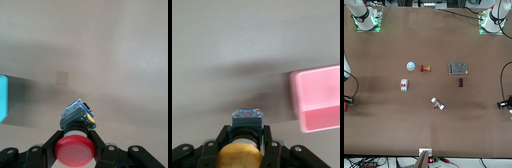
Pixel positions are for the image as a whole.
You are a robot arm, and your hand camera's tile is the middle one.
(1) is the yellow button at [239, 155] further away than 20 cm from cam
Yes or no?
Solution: No
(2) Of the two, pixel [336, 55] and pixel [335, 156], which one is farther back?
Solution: Pixel [335, 156] is further.
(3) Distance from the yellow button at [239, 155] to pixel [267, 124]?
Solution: Just about 21.7 cm.
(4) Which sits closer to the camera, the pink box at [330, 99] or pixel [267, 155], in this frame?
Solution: That's pixel [267, 155].
